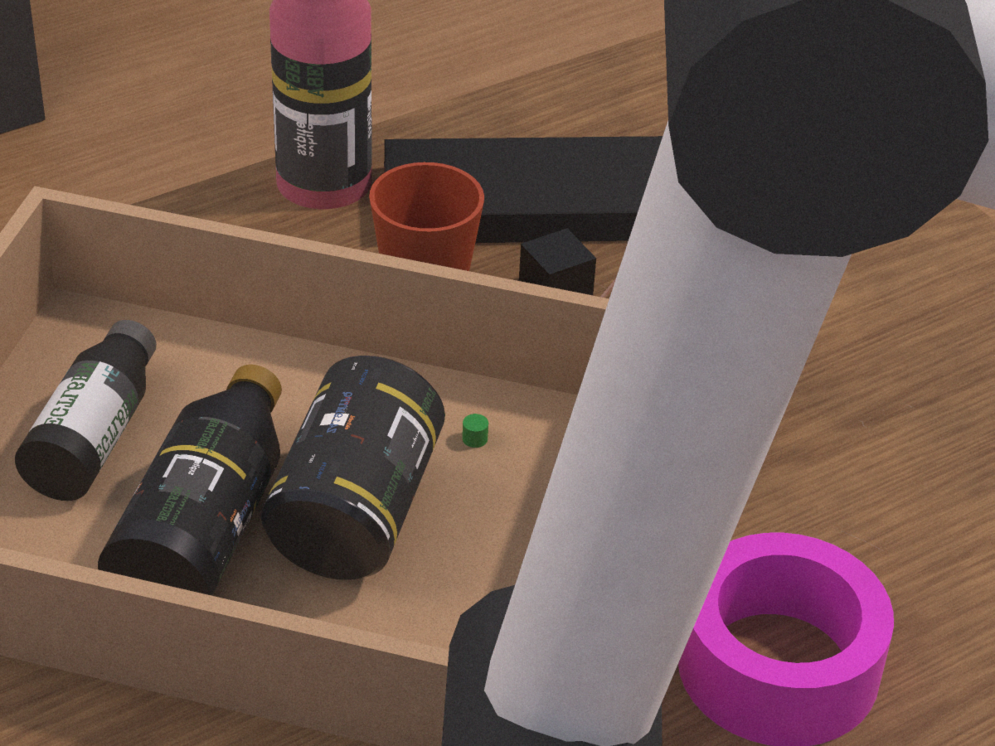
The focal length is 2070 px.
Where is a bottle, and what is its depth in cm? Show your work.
Pixel: (87, 414)
Edge pixels: (56, 388), (124, 428)
Apparent span = √((124 - 56)² + (428 - 388)²) = 79 px
True span ≈ 4.5 cm
Depth = focal length × true span / apparent span = 2070 × 4.5 / 79 = 117.9 cm
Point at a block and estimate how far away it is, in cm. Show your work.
Pixel: (558, 263)
Edge pixels: (520, 250), (595, 264)
Apparent span = √((595 - 520)² + (264 - 250)²) = 76 px
True span ≈ 4.9 cm
Depth = focal length × true span / apparent span = 2070 × 4.9 / 76 = 133.5 cm
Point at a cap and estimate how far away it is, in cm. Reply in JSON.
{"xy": [475, 430], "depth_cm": 122.8}
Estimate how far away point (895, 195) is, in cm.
61.7
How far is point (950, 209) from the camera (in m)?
1.437
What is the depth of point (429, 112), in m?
1.501
